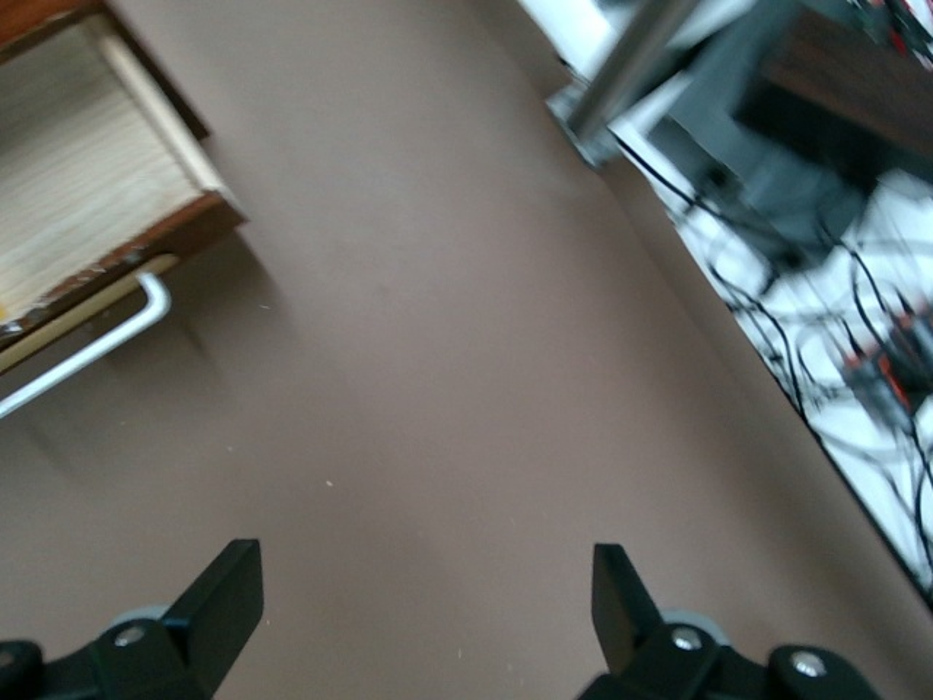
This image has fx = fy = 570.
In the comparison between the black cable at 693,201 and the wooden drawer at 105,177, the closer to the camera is the wooden drawer.
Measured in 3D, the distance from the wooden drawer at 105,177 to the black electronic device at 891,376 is 719 mm.
